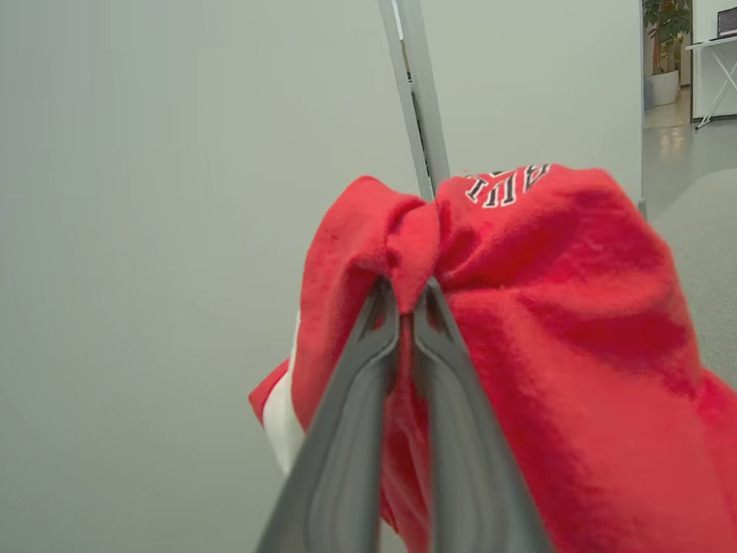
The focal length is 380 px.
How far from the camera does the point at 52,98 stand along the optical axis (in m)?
0.400

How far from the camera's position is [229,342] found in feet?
1.818

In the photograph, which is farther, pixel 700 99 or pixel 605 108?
pixel 700 99

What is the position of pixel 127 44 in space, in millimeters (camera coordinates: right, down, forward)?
(-267, -258, 425)

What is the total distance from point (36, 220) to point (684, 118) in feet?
13.930

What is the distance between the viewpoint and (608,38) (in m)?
0.936

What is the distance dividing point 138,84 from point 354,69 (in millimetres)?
303

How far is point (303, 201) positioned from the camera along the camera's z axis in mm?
585

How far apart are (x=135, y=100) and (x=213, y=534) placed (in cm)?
62.7

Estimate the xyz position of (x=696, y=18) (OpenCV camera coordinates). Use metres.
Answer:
(2.413, -1.918, 2.492)

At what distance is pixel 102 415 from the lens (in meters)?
0.477

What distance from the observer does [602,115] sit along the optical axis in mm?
983

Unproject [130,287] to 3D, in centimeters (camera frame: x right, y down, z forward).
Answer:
(-29.5, 1.4, 47.6)

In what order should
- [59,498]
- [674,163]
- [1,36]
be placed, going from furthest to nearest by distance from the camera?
[674,163]
[59,498]
[1,36]

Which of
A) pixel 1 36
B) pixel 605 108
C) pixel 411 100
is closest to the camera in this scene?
pixel 1 36

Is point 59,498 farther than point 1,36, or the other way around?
point 59,498

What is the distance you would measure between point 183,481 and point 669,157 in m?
3.123

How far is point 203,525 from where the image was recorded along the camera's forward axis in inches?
22.25

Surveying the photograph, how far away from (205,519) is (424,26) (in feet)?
2.886

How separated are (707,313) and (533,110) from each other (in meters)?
0.568

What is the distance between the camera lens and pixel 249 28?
0.495 meters

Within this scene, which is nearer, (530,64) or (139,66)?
(139,66)

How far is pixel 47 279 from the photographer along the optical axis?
0.427m
